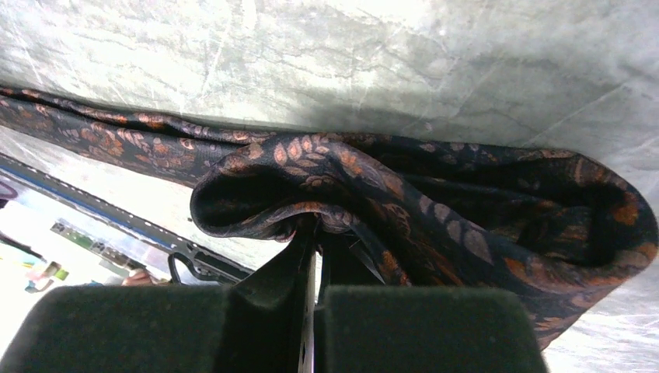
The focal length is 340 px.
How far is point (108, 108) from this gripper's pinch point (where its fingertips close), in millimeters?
110

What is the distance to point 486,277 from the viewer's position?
0.243 feet

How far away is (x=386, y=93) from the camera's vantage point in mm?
80

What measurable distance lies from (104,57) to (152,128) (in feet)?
0.099

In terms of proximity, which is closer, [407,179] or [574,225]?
[574,225]

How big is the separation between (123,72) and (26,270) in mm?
3397

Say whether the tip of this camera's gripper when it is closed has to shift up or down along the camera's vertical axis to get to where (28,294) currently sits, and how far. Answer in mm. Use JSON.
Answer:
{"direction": "down", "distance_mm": 810}

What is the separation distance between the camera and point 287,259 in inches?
3.82

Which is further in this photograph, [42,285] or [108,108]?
[42,285]

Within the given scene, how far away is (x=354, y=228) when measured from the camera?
0.341 ft

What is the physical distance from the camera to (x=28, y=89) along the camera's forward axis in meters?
0.168

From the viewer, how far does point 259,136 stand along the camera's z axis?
4.47 inches

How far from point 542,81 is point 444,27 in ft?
0.068

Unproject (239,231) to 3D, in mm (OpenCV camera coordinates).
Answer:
(-35, 17, 124)

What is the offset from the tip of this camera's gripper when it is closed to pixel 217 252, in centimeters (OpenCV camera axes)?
(-10.6, 4.5, 17.1)

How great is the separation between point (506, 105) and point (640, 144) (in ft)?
0.084

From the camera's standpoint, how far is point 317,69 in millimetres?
82

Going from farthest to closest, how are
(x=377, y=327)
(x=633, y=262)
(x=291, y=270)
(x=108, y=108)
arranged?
(x=108, y=108)
(x=291, y=270)
(x=633, y=262)
(x=377, y=327)

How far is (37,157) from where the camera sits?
0.299 metres

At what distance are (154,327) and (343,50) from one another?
6.4cm

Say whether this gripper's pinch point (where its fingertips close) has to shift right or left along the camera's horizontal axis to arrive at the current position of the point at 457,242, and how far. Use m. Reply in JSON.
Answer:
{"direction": "right", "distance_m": 0.033}

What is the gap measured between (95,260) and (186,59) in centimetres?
116.9

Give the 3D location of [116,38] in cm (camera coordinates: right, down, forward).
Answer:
(-6.8, -4.6, 10.4)

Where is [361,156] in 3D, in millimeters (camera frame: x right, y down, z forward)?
(7, -7, 87)

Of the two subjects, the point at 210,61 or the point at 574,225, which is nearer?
the point at 574,225

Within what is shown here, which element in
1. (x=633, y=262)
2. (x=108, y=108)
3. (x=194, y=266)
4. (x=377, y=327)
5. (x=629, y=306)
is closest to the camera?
(x=377, y=327)

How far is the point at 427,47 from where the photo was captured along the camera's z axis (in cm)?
6.6
